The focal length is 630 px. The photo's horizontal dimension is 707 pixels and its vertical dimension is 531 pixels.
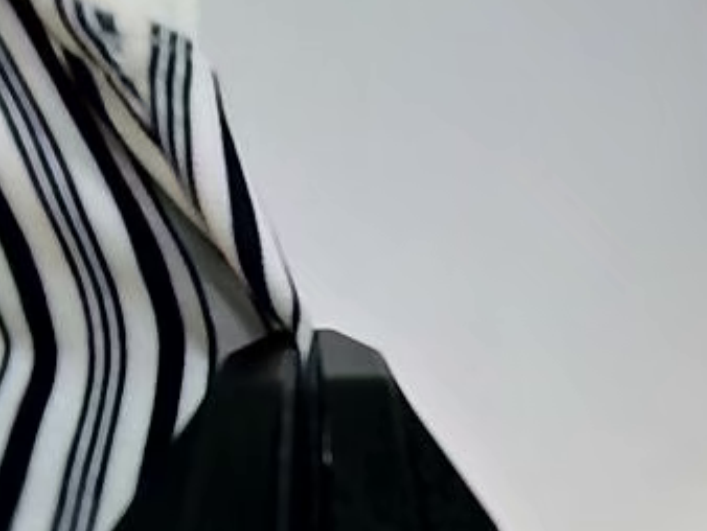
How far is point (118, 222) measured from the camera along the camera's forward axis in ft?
0.312

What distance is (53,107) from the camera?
0.093m

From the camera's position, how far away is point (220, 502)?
2.30 inches

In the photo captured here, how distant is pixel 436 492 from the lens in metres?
0.064

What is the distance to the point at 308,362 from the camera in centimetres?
8.4

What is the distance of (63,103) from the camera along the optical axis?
9.2 centimetres

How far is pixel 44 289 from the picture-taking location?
0.327ft

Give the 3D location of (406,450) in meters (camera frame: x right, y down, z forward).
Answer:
(0.005, 0.019, 0.067)

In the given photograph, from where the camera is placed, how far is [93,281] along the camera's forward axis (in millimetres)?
98

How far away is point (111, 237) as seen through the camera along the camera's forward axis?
0.314ft
